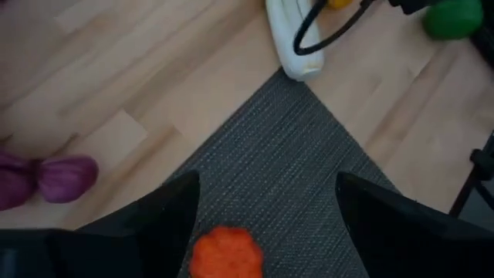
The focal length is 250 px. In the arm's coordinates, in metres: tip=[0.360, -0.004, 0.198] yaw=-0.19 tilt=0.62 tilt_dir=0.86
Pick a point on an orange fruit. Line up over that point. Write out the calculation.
Orange fruit: pixel (226, 251)
Spot straight below the gripper: (201, 186)
Offset right in the picture ≈ 0.021 m
Offset up in the picture ≈ -0.064 m
Picture right, in the arm's axes = (cos(yaw), sin(yaw)) = (cos(-0.19), sin(-0.19)) = (0.982, -0.189)
Picture up, in the arm's axes = (-sin(yaw), cos(yaw)) = (0.189, 0.982)
Move = offset right * picture right + offset up * picture up = 0.021 * (0.982, -0.189) + (-0.064) * (0.189, 0.982) = (0.009, -0.067) m
New position = tip + move = (0.360, -0.004) + (0.009, -0.067) = (0.369, -0.071) m
Length of the move = sqrt(0.009^2 + (-0.067)^2) = 0.068 m
Lined up already (within 0.02 m)? 0.068 >= 0.02, so no
